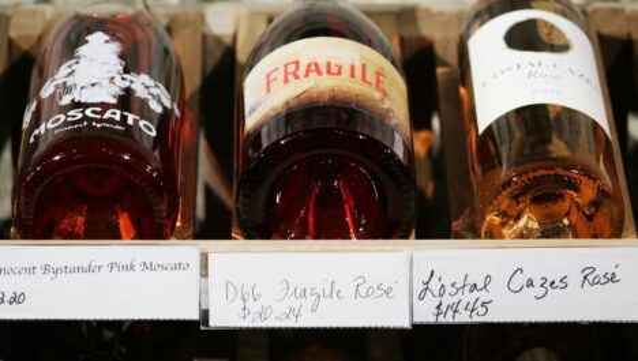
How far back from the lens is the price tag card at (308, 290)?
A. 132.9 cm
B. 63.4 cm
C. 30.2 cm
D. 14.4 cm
B
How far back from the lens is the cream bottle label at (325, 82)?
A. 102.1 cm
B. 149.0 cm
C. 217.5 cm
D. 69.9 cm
D
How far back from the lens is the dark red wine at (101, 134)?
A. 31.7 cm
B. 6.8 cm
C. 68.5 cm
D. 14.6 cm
C
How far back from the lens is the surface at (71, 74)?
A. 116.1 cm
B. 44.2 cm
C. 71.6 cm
C
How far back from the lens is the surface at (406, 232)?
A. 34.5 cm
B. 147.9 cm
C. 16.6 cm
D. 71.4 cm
D
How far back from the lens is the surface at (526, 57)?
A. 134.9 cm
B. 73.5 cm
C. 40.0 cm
B
